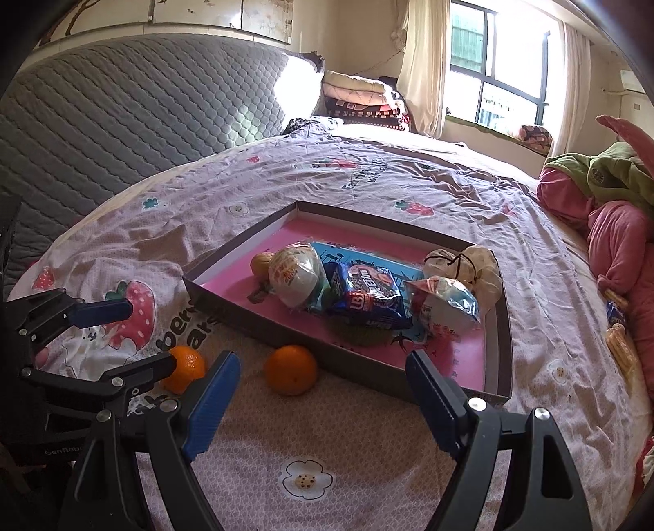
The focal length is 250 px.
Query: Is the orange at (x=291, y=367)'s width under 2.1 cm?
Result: No.
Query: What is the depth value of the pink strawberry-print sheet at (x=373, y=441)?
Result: Roughly 14.6 cm from the viewpoint.
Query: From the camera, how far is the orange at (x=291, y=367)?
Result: Around 16.3 cm.
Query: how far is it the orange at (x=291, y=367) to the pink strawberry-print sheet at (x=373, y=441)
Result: It's about 7.8 cm.
